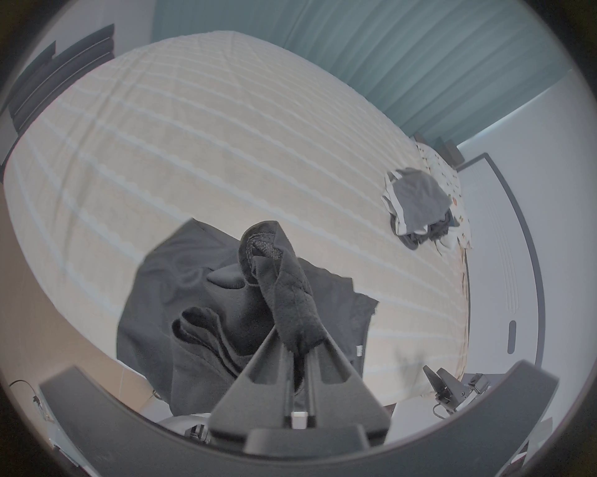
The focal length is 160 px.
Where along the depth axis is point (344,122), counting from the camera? Around 491mm.
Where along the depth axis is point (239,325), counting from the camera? Around 173mm.
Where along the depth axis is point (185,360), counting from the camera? Around 137mm.
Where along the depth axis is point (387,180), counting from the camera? Around 472mm.
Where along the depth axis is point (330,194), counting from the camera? Around 336mm.
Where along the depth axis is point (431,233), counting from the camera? Around 505mm.
